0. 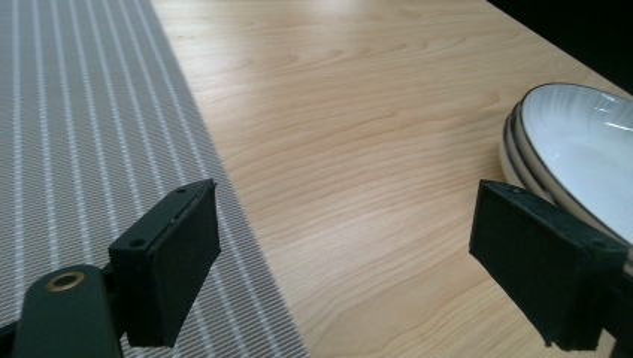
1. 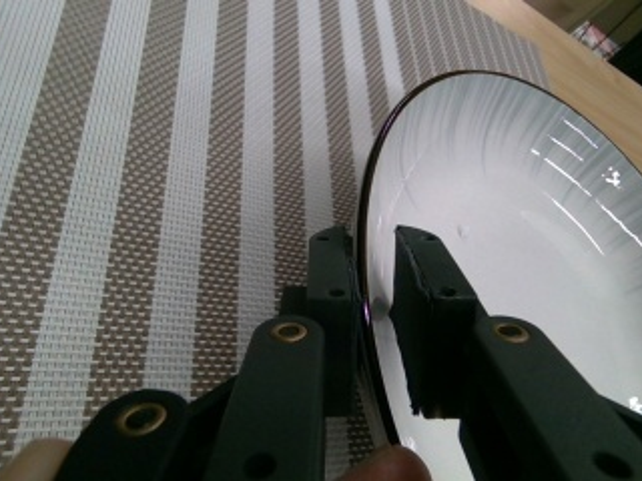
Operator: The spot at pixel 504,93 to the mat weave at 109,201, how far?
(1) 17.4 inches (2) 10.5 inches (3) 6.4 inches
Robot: (3)
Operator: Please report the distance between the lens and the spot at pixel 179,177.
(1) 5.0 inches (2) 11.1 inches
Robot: (1)
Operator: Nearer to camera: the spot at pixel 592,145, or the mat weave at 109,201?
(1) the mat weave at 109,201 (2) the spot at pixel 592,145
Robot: (1)
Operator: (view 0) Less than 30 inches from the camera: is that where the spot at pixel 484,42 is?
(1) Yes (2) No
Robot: (1)
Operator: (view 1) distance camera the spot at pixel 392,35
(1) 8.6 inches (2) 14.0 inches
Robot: (1)
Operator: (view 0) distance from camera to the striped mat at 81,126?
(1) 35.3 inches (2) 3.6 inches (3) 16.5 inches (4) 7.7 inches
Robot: (4)
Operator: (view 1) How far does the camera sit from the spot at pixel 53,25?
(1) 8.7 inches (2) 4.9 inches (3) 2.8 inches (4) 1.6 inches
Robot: (2)
